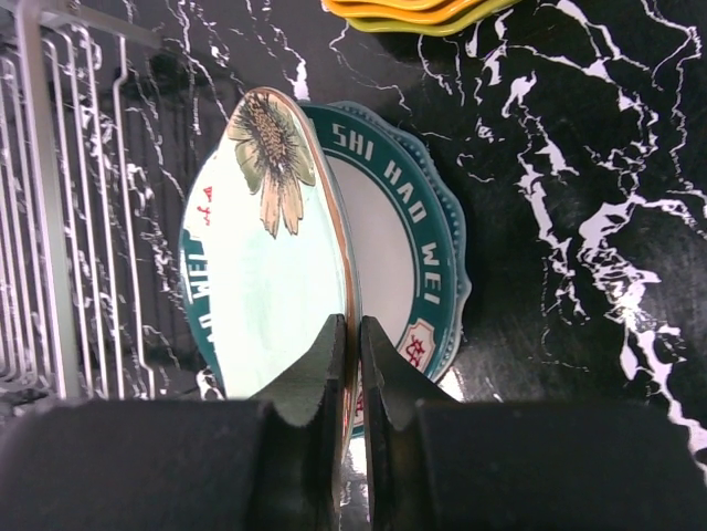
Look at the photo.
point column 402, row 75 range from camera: 24.5 centimetres.
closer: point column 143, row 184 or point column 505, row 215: Point column 505, row 215.
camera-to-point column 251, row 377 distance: 24.5 centimetres.
